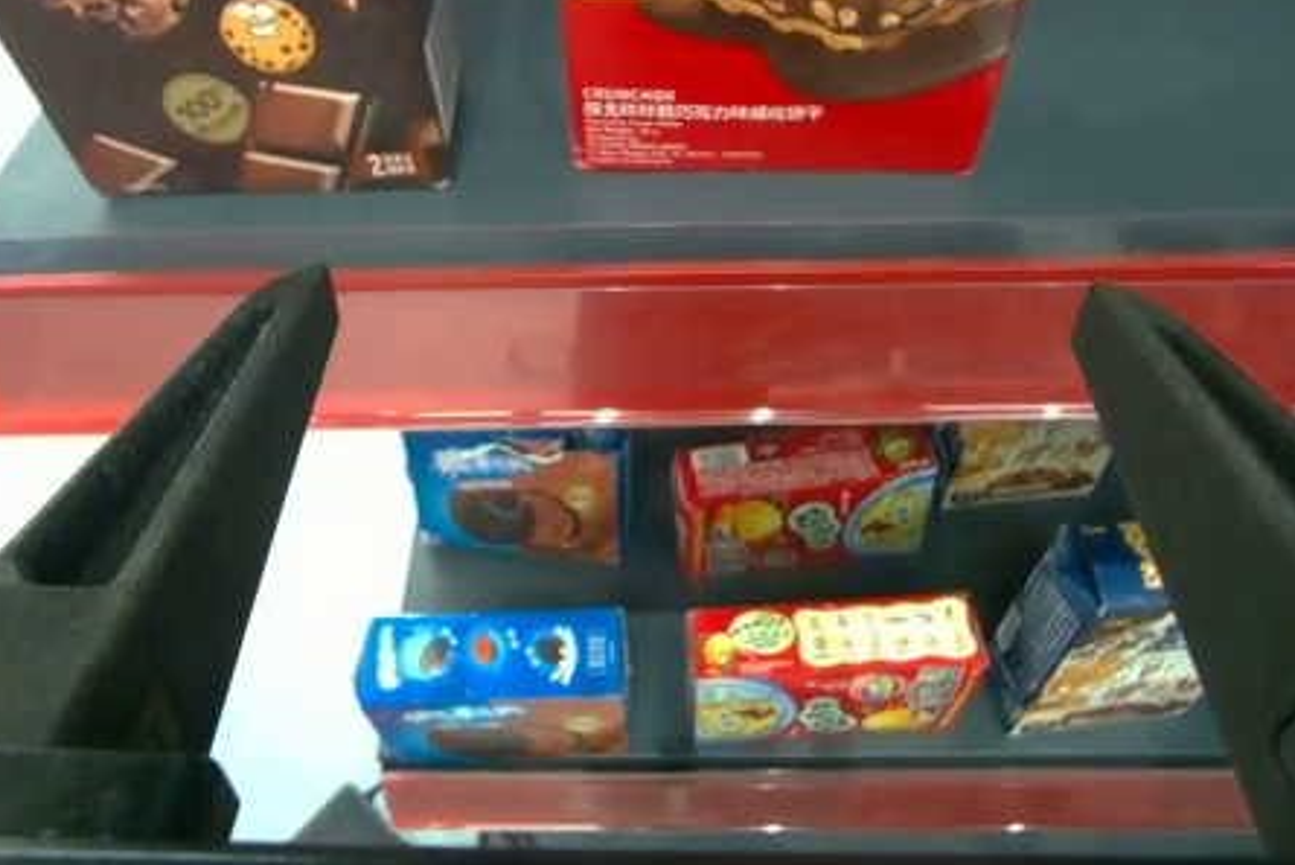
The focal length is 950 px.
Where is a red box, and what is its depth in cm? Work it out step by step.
Position in the image: (798, 496)
Edge pixels: (675, 510), (933, 486)
Size in the image = √((933 − 675)² + (510 − 486)²) = 259 px
Actual size ≈ 14.3 cm
Distance from the camera = focal length × actual size ÷ size in the image = 950 × 14.3 ÷ 259 = 52.5 cm
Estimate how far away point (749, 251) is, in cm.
21.1
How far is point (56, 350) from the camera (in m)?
0.21
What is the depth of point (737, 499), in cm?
51.8
